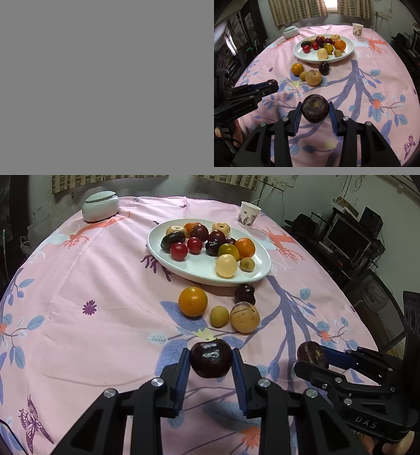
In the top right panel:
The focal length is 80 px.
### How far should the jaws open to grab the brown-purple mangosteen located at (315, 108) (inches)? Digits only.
1.4

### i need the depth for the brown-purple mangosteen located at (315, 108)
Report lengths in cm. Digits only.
10.4

